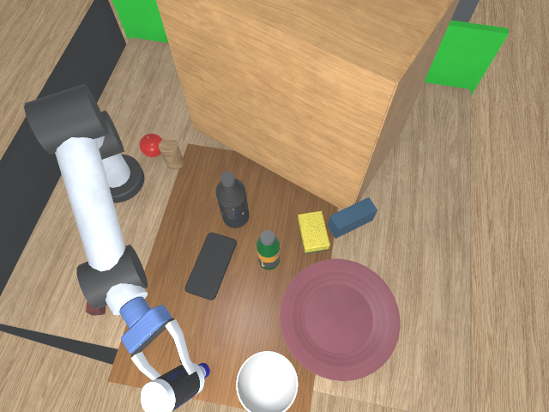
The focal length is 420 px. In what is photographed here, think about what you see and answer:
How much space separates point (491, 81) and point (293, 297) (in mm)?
2118

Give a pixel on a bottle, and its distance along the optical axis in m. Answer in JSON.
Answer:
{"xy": [173, 389], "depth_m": 0.748}

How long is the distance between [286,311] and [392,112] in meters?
0.478

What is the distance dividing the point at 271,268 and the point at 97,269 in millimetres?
375

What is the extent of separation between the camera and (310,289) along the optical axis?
38.17 inches

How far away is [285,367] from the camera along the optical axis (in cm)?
88.3

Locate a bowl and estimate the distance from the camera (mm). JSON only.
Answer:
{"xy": [267, 383], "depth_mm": 886}

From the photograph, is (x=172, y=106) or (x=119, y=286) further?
(x=172, y=106)

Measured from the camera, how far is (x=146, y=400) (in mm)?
751

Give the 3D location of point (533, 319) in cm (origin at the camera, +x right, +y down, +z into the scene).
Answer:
(113.5, 49.7, 182.2)

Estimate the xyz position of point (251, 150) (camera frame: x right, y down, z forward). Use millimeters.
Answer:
(-59, -143, 1093)

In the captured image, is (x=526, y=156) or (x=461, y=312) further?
(x=526, y=156)

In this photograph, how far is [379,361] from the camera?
0.887 metres

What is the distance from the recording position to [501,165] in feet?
7.129

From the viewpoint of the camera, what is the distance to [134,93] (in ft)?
4.077

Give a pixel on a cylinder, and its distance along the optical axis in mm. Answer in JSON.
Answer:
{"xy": [171, 154], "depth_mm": 1058}

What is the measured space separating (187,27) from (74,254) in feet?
1.940

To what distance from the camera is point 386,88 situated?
662 mm

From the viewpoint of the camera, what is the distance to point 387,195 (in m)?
1.086

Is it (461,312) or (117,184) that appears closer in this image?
(461,312)
